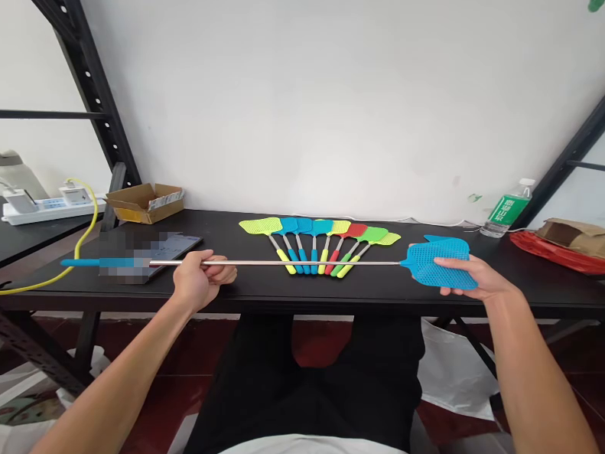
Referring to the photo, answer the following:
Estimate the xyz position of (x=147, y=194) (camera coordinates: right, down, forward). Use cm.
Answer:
(-40.1, -11.6, 69.7)

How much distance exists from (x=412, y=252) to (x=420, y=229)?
367 millimetres

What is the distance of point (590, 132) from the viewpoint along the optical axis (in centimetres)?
51.7

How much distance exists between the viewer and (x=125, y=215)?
0.632 meters

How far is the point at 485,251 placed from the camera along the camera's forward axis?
66.8 centimetres

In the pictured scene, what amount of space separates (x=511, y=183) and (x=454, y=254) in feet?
1.752

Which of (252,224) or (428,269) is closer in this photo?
(428,269)

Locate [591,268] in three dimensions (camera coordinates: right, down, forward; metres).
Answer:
(0.667, 0.128, 0.486)

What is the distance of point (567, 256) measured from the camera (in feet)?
1.667

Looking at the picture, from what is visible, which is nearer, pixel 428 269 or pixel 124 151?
pixel 428 269

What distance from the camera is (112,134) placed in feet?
2.062

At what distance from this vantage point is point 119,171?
65.5 centimetres

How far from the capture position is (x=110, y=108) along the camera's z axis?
1.902 feet

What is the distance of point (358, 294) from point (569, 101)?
30.23 inches

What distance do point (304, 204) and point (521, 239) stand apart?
62.6 cm

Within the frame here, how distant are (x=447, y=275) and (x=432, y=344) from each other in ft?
3.240

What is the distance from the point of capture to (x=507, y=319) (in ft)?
1.016

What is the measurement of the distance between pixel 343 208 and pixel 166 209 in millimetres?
475

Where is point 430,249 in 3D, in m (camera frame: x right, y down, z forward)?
(0.211, 0.049, 0.374)

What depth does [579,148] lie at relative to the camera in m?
0.543
